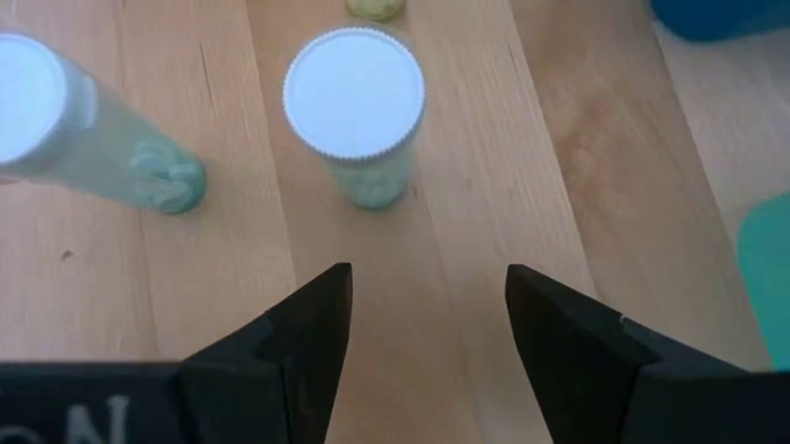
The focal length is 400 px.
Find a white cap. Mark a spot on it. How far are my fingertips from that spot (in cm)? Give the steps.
Where the fingertips would meet: at (433, 291), depth ≈ 10.9 cm
White cap: at (354, 82), depth ≈ 7.4 cm
Ahead = object depth - fingertip depth = 7.4 - 10.9 = -3.5 cm
Right of the fingertips ≈ -1.8 cm
Down from the fingertips ≈ -4.4 cm
Total distance = sqrt(ahead^2 + right^2 + down^2) = sqrt((-3.5)^2 + (-1.8)^2 + (-4.4)^2) = 5.9 cm
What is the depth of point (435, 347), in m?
0.124
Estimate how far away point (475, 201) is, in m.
0.132
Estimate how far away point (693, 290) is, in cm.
12.7
